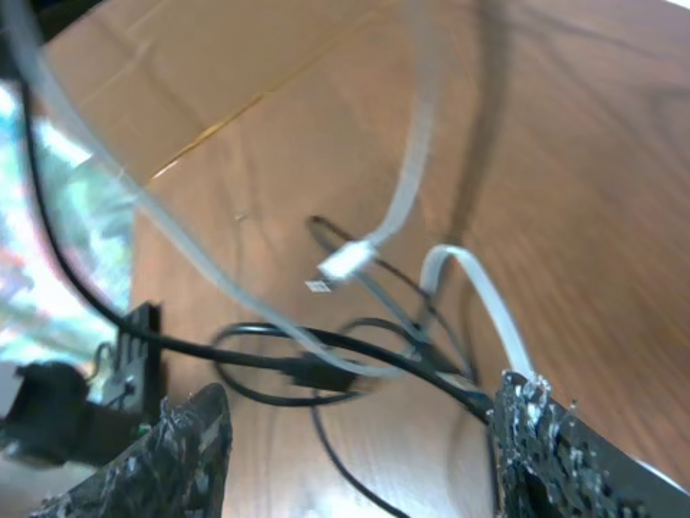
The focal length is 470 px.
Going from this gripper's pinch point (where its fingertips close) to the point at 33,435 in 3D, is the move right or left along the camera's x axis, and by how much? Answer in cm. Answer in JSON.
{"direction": "left", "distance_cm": 28.3}

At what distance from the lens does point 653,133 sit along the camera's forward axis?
42.7cm

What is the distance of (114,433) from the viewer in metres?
0.489

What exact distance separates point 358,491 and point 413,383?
0.100 m

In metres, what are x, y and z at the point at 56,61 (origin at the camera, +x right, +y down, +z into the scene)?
(-0.475, -0.326, 0.766)

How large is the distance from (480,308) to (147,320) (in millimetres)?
456

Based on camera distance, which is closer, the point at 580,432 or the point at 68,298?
the point at 580,432

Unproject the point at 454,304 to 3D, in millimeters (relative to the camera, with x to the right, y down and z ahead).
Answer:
(103, 42, 436)

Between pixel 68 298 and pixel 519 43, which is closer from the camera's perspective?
pixel 519 43

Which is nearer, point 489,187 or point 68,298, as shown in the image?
point 489,187

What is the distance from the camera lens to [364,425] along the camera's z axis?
1.369 ft

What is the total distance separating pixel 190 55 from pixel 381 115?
15.36 inches

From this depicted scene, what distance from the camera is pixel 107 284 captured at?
3.586 ft

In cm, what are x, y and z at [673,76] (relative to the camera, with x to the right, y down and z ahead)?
(32.2, -17.8, 44.8)

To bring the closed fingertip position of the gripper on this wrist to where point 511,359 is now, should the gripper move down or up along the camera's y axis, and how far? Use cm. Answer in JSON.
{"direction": "down", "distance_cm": 4.8}

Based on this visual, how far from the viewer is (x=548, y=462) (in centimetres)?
6.9

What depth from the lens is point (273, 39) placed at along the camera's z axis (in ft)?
2.723

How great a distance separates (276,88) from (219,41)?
12.5cm

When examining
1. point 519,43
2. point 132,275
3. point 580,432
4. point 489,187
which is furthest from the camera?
point 132,275

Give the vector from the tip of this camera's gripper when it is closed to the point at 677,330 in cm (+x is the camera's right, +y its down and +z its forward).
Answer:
(24.0, 1.7, 23.8)

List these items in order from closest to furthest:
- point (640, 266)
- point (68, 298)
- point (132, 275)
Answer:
point (640, 266) → point (132, 275) → point (68, 298)

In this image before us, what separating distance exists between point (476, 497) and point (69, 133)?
0.885m

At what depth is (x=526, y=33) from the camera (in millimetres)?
594

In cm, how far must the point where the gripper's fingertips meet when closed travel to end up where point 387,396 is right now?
34.0

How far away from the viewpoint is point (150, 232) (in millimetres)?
817

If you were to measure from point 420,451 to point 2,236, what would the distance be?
3.243 feet

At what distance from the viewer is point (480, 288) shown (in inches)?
16.98
